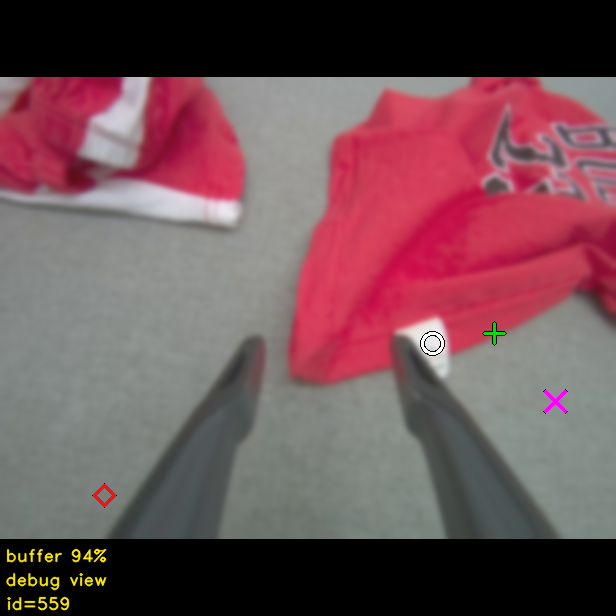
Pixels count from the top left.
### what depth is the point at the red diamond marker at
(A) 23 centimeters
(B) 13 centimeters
(B)

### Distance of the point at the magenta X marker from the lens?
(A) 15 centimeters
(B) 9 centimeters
(A)

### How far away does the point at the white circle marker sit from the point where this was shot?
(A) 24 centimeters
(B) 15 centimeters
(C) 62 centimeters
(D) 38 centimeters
(B)

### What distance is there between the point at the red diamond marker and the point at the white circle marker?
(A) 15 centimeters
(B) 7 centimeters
(A)

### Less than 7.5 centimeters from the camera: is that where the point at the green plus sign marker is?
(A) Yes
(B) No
(B)

